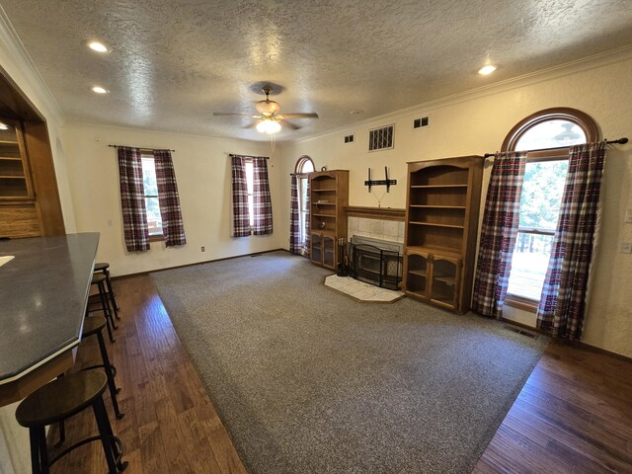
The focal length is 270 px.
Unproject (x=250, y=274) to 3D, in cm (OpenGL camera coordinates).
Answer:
(-126, -71, -510)

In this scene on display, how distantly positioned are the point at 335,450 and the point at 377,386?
67 cm

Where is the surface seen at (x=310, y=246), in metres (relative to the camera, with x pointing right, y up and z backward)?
(-0.12, -0.21, -5.83)

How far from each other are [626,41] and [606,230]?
1.61 metres

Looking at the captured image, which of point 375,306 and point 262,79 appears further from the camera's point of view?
point 375,306

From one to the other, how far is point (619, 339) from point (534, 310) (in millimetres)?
650

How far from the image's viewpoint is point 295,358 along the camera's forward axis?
2.54m

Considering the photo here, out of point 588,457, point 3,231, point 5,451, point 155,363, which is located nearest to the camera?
point 5,451

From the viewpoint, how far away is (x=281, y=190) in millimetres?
6941

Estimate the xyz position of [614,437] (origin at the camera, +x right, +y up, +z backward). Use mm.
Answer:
(1961, -1319, -1745)

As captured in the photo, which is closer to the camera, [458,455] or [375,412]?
[458,455]

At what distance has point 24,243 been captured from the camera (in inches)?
99.3

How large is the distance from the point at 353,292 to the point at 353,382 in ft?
6.29

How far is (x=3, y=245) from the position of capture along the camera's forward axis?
243 cm

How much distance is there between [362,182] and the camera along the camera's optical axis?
4820 mm

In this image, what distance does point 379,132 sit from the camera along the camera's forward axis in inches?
174

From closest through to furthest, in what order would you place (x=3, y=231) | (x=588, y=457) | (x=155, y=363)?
(x=588, y=457)
(x=155, y=363)
(x=3, y=231)

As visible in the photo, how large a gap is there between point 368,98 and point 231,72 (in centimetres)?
175

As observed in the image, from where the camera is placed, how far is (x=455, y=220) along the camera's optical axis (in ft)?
11.6

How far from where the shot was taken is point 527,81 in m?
2.86

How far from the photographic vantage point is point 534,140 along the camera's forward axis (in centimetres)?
293

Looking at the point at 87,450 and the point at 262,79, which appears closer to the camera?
the point at 87,450

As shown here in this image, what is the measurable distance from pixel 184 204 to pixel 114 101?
2383 millimetres
